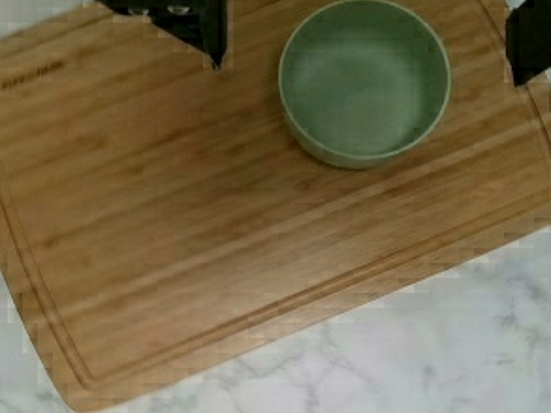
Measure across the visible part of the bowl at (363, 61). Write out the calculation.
Actual size ≈ 11.6 cm
Edges: (284, 107), (444, 54)
Apparent size = √((444 − 284)² + (107 − 54)²) = 169 px
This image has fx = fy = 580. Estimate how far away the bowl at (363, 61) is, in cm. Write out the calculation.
Depth = focal length × actual size / apparent size = 580 × 11.6 / 169 = 39.8 cm
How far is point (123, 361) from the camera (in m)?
0.405
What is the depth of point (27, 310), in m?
0.411
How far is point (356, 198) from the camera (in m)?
0.424
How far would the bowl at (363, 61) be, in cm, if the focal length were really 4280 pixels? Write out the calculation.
Depth = focal length × actual size / apparent size = 4280 × 11.6 / 169 = 293.8 cm
